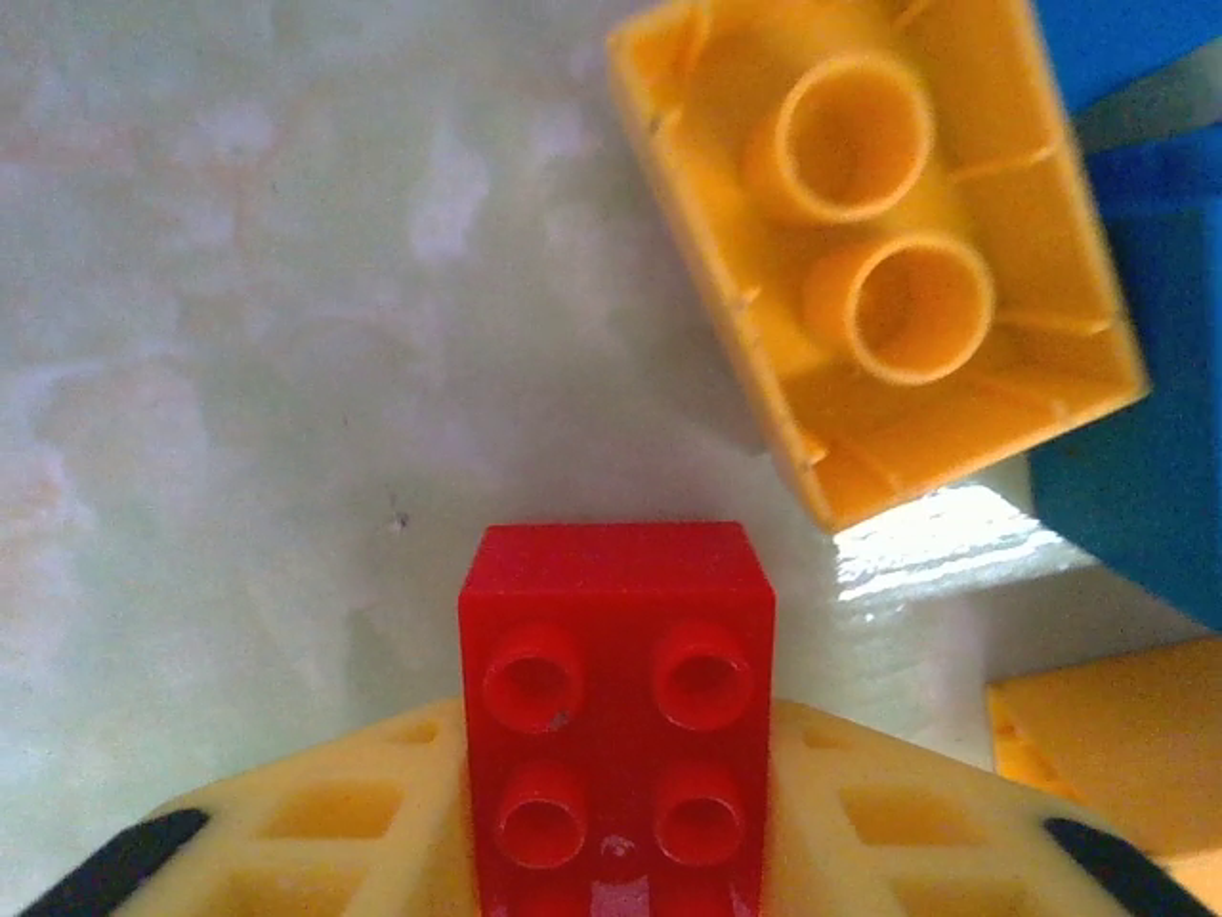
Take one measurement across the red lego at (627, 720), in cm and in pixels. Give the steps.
Real size ≈ 3.0 cm
Endpoints: (466, 720), (768, 720)
Size in pixels = 768 - 466 = 302 px
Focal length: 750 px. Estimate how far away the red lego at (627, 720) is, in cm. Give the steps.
Distance = focal length · real size / size in pixels = 750 · 3.0 / 302 = 7.5 cm
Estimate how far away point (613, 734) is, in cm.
7.5
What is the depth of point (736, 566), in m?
0.079
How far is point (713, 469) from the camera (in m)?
0.093
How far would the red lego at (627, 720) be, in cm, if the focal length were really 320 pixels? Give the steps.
Distance = focal length · real size / size in pixels = 320 · 3.0 / 302 = 3.2 cm
